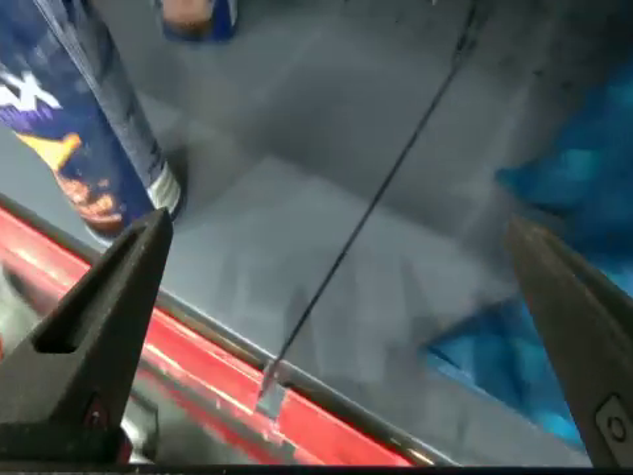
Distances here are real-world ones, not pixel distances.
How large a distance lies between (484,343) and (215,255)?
171mm

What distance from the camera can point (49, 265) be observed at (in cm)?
30.0

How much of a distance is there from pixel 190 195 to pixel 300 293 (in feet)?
0.351

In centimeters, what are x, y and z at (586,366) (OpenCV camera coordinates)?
(5.3, 2.5, 8.6)

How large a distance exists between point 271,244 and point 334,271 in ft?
0.150

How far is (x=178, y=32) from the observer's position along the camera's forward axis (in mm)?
359

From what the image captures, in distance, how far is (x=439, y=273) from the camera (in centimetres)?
28.1

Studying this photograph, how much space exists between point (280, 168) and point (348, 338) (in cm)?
13.4

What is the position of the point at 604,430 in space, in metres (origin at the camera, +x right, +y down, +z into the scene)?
(0.053, 0.036, 0.081)

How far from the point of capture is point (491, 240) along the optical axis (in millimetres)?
295

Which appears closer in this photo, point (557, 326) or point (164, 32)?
point (557, 326)

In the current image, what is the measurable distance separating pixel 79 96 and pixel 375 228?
190 mm

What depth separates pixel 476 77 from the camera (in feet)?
1.148

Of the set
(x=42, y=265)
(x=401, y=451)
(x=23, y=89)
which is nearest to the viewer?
(x=23, y=89)

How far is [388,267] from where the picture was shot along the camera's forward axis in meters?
0.282

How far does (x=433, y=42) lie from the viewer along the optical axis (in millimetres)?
365

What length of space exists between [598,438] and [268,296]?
8.09 inches

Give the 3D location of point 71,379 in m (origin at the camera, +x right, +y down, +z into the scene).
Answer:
(-0.039, 0.023, 0.068)

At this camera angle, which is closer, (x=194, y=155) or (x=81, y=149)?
(x=81, y=149)

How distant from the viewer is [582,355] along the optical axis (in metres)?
0.087

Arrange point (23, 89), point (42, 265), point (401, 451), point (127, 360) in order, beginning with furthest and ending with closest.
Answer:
point (42, 265), point (401, 451), point (23, 89), point (127, 360)

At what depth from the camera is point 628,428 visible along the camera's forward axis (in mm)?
74
